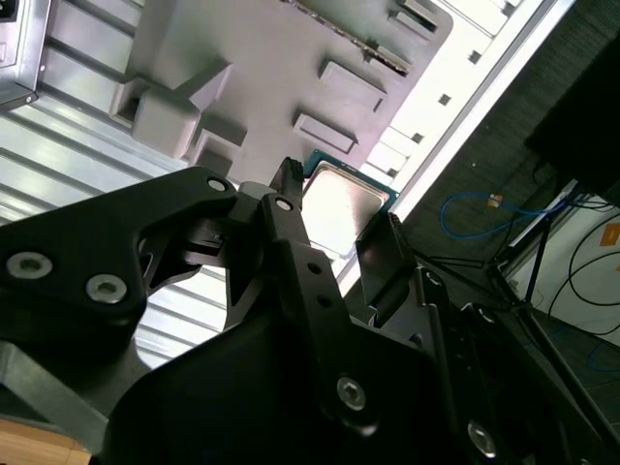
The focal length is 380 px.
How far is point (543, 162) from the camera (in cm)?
125.8
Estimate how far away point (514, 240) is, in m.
1.159
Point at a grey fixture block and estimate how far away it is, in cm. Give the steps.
Pixel: (336, 77)
Endpoints: (324, 69), (380, 103)
Span in the image = √((380 − 324)² + (103 − 69)²) = 66 px
True span ≈ 5.4 cm
Depth = focal length × true span / span in the image = 380 × 5.4 / 66 = 31.1 cm
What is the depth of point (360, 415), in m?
0.061
